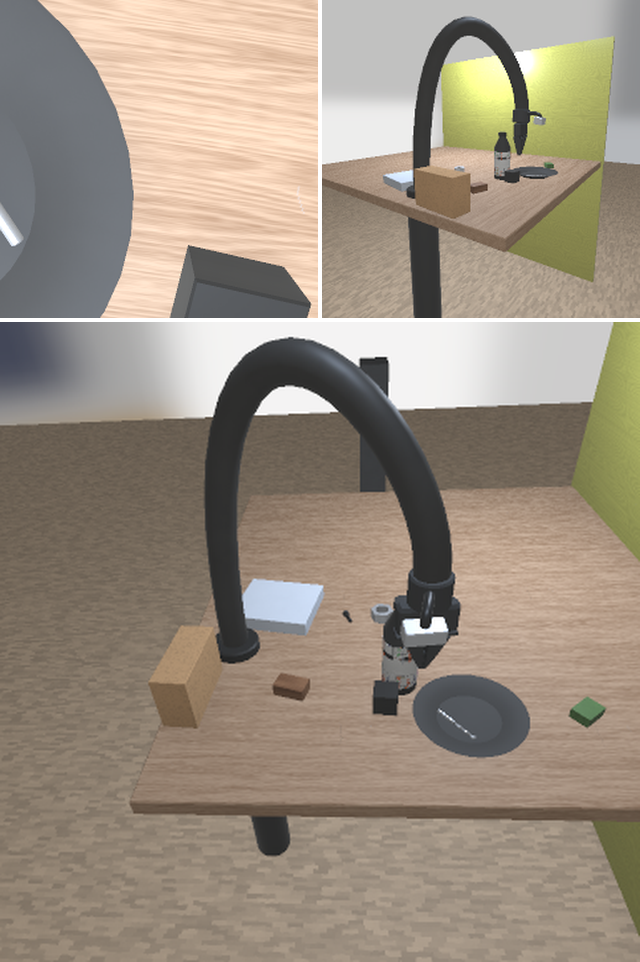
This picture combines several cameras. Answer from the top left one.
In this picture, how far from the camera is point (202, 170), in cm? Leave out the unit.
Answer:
19.9
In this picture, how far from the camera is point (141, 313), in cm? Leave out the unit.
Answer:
20.6
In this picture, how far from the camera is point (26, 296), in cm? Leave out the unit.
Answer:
19.5
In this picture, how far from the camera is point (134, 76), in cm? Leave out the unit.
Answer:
19.5
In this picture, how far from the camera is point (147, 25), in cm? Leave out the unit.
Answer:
19.3
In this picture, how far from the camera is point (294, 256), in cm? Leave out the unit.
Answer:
20.3
